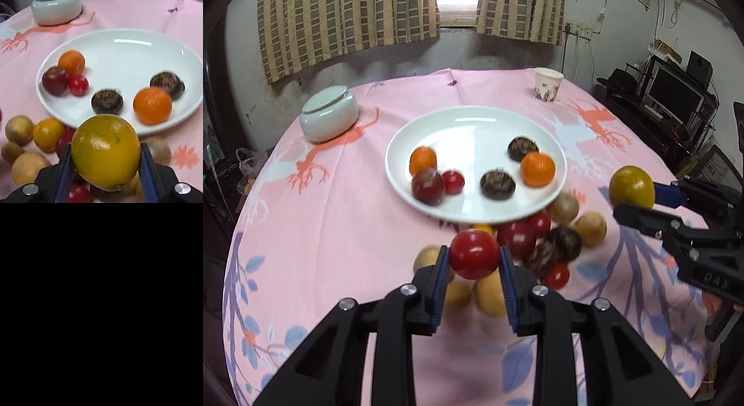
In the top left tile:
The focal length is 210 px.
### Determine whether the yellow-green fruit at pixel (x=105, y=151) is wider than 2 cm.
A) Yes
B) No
A

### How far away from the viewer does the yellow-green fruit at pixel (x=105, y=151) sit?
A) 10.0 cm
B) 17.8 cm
A

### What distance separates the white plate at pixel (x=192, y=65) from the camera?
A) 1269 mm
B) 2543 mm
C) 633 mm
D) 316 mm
D

